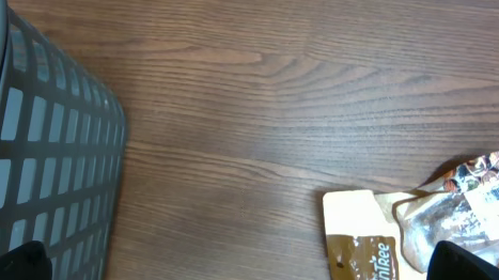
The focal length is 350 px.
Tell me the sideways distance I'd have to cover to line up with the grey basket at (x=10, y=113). 10.4 centimetres to the left.
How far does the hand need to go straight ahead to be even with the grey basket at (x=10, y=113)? 8.9 centimetres.
